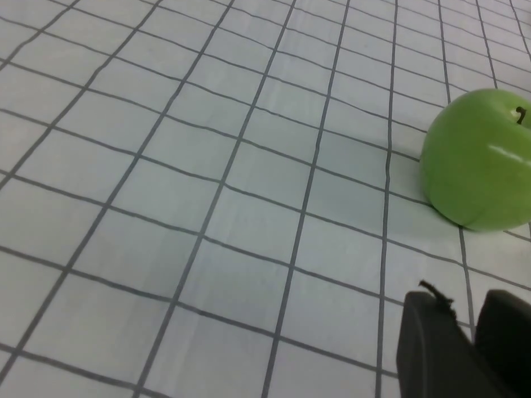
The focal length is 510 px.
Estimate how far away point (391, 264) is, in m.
0.27
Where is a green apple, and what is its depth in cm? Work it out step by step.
Pixel: (496, 160)
Opposite edges: (457, 223), (529, 102)
Size in the image = √((529 − 457)² + (223 − 102)²) = 141 px
Physical size ≈ 7.6 cm
Depth = focal length × physical size ÷ size in the image = 510 × 7.6 ÷ 141 = 27.5 cm
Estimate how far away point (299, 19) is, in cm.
42.5
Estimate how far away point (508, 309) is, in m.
0.10
